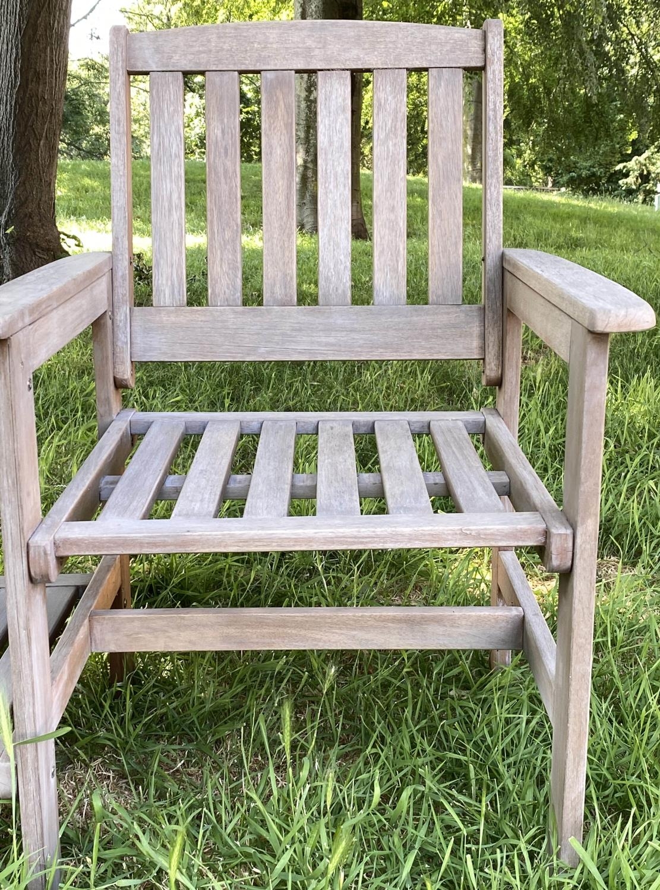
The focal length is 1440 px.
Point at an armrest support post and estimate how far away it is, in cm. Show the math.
Position in the image: (578, 580)
Opposite edges: (569, 861), (587, 331)
Size in pixels = sqrt((587 - 569)**2 + (861 - 331)**2) = 530 px
Real size ~ 55.3 cm
Distance from the camera = focal length * real size / size in pixels = 1440 * 55.3 / 530 = 150.2 cm
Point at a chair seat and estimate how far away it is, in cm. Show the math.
Position in the image: (279, 489)
Opposite edges: (56, 503), (537, 480)
Size in pixels = sqrt((537 - 56)**2 + (503 - 480)**2) = 482 px
Real size ~ 54.8 cm
Distance from the camera = focal length * real size / size in pixels = 1440 * 54.8 / 482 = 163.7 cm
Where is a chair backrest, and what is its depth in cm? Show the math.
Position in the image: (278, 193)
Opposite edges: (112, 204), (499, 185)
Size in pixels = sqrt((499 - 112)**2 + (204 - 185)**2) = 387 px
Real size ~ 51.2 cm
Distance from the camera = focal length * real size / size in pixels = 1440 * 51.2 / 387 = 190.5 cm
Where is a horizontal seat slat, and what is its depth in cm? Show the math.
Position in the image: (297, 534)
Opposite edges: (54, 541), (542, 527)
Size in pixels = sqrt((542 - 54)**2 + (541 - 527)**2) = 488 px
Real size ~ 49.9 cm
Distance from the camera = focal length * real size / size in pixels = 1440 * 49.9 / 488 = 147.2 cm
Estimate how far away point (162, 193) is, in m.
1.896
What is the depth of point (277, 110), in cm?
189.8
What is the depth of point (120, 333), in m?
1.867
